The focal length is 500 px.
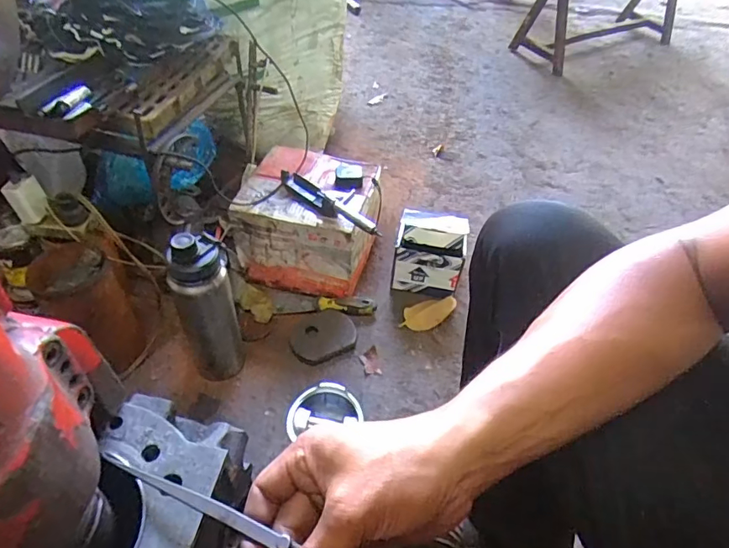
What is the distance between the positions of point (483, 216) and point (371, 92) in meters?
0.617

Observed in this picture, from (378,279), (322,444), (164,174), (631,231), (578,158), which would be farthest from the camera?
(578,158)

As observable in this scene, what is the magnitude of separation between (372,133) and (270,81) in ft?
1.161

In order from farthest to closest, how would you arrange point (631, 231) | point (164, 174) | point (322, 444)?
point (631, 231), point (164, 174), point (322, 444)

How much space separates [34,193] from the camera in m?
0.749

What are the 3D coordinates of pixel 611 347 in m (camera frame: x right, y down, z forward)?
(0.155, 0.046, 0.316)

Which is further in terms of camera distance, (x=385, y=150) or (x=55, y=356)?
(x=385, y=150)

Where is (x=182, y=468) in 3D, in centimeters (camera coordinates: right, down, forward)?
(-11.8, 12.6, 32.6)

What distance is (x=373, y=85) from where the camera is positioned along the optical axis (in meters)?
1.531

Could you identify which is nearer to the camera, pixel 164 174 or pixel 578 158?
pixel 164 174

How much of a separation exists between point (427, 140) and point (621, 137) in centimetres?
51.7

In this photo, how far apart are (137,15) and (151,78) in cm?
8.4

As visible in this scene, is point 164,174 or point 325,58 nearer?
point 164,174

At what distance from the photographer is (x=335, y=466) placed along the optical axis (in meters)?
0.270

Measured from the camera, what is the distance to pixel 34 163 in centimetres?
92.5

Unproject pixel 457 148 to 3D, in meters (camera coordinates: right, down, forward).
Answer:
(0.244, -0.330, 1.325)

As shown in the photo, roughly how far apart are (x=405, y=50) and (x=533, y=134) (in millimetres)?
640

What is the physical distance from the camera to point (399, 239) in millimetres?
885

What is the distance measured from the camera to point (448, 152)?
1.312 m

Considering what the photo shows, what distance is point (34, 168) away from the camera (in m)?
0.930

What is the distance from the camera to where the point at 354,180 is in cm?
90.2

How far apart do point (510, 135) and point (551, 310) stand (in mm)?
1120

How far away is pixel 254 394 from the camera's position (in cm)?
79.5
